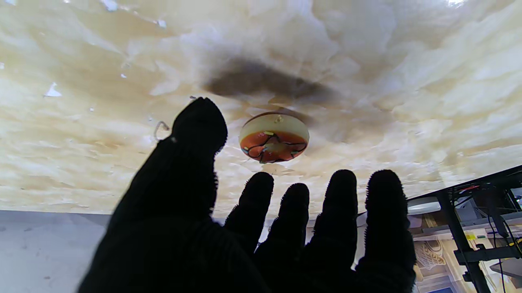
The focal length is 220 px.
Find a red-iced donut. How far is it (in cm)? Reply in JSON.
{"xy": [274, 136], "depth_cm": 14.5}
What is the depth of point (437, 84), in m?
0.13
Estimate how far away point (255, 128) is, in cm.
14.3
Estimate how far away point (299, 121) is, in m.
0.15
